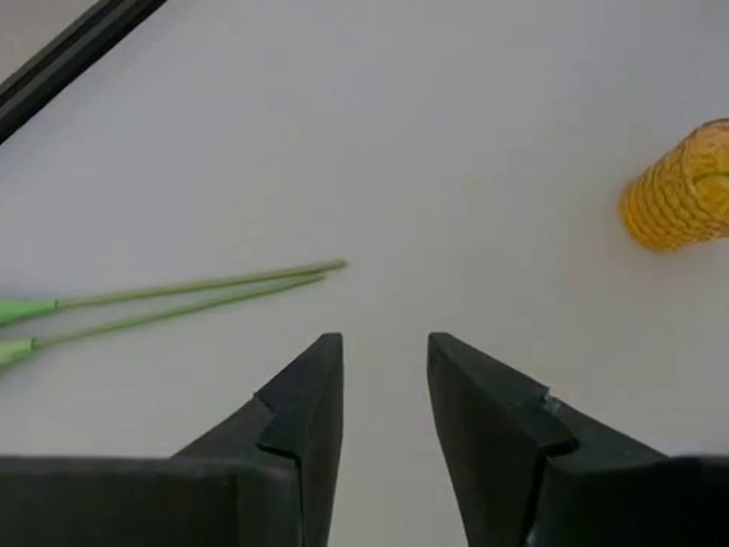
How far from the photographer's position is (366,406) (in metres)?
0.317

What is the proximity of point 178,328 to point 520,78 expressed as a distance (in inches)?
12.48

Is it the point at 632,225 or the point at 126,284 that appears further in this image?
the point at 632,225

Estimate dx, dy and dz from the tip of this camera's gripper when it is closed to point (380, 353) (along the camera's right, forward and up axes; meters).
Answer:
(0.005, 0.217, -0.033)

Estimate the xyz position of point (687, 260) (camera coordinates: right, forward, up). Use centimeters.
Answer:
(23.9, 37.5, 1.0)

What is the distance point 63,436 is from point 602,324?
36.1cm

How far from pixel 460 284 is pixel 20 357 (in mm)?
288

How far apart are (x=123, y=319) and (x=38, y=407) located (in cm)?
7.1

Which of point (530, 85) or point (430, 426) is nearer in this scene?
point (430, 426)

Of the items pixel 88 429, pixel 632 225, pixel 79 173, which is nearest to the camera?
pixel 88 429

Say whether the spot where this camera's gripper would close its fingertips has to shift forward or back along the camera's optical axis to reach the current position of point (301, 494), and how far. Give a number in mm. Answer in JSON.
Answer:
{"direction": "back", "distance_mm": 48}

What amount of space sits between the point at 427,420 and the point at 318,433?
26.3 cm

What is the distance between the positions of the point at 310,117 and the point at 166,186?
114 millimetres

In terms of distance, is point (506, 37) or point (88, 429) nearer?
point (88, 429)

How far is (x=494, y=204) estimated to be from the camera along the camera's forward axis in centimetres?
36.4

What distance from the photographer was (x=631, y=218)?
0.367 metres

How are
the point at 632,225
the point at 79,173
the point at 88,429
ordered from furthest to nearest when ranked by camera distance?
the point at 632,225, the point at 79,173, the point at 88,429

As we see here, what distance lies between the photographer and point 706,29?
0.426 meters

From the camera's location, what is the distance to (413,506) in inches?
12.09

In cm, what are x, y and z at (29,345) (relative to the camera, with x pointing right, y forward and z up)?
(-20.3, 28.7, -4.4)

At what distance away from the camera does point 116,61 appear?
1.140ft

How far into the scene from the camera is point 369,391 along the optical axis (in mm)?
320

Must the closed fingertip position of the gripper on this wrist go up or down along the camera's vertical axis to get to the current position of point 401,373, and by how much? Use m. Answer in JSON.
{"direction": "down", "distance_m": 0.045}

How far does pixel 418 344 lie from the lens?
0.333m

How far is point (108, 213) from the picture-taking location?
322mm

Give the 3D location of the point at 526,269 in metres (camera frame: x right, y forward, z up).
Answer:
(0.115, 0.356, 0.003)

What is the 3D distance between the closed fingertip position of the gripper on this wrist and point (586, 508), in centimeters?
6.0
